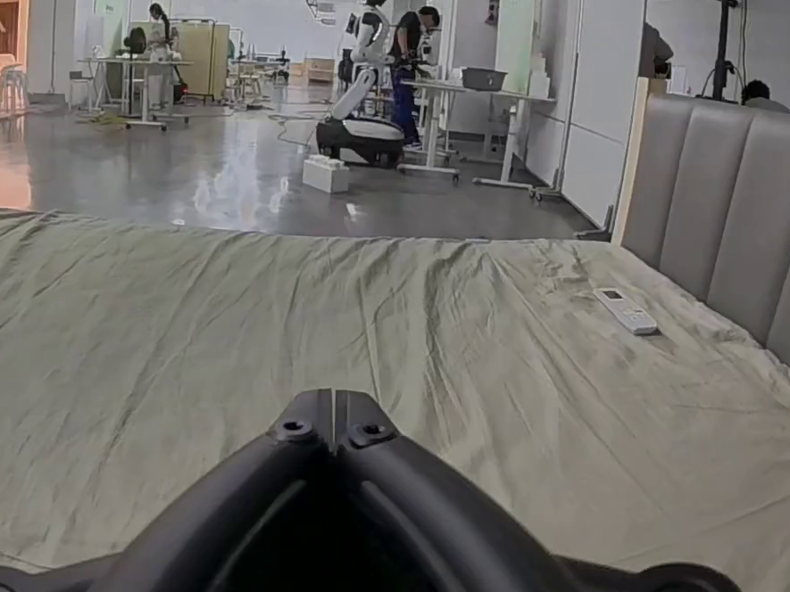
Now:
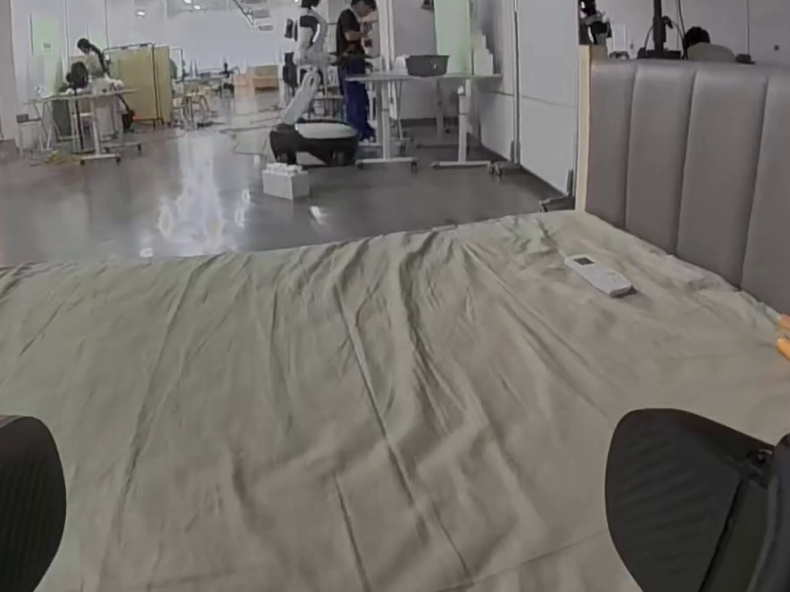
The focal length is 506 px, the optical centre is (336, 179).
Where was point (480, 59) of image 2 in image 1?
[537, 81]
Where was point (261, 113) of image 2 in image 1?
[311, 104]
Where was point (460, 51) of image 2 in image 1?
[517, 70]
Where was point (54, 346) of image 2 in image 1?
[67, 294]
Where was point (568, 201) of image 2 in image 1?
[604, 235]
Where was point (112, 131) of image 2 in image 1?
[161, 100]
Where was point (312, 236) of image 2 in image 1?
[344, 231]
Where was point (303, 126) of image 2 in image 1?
[351, 122]
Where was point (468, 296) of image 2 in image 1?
[491, 311]
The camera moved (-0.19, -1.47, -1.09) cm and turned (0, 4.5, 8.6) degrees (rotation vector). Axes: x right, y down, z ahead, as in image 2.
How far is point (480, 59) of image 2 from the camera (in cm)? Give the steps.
In image 1: (537, 81)
Lens distortion: too large to triangulate
Depth by eye ≈ 368.8 cm
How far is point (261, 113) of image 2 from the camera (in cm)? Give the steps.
In image 1: (311, 104)
Lens distortion: small
With the camera's turn undone = (311, 104) rotated by (0, -4.5, -8.6) degrees = (260, 111)
Parallax in y = 111 − 113 = -2 px, too small to triangulate
Depth by eye ≈ 686.6 cm
